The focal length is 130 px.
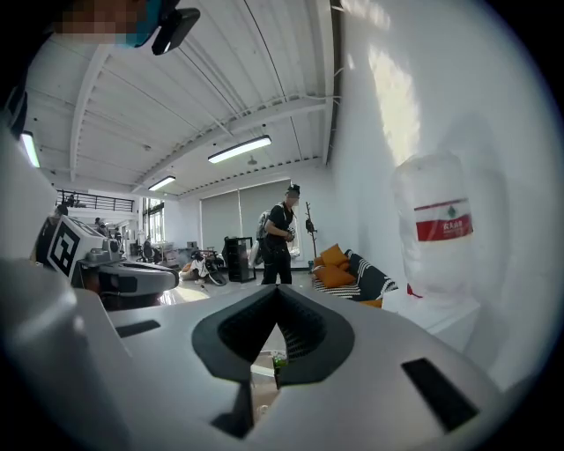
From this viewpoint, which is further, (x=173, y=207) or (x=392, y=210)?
(x=173, y=207)

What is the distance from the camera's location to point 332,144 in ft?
7.765

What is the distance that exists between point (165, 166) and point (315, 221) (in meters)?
3.566

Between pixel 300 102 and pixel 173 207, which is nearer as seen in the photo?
pixel 300 102

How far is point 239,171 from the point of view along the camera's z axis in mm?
3487

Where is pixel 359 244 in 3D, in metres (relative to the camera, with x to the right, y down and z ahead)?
(1.066, 0.302, 1.661)

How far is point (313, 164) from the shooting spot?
3.256 metres

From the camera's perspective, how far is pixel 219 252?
3984 millimetres

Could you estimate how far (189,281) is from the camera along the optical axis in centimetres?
283.0

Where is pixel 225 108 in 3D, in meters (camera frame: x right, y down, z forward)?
(-0.799, -1.592, 1.435)

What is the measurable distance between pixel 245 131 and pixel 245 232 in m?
2.665

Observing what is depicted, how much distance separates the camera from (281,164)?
340.1cm

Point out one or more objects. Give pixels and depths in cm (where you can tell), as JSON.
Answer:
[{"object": "person", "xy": [279, 232], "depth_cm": 158.8}, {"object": "large water bottle", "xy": [446, 229]}]

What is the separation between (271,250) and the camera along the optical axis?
5.321ft

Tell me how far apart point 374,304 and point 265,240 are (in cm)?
130.6

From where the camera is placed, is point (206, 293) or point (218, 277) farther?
point (218, 277)

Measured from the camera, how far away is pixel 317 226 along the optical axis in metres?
3.167

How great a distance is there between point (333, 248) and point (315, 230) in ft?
2.507
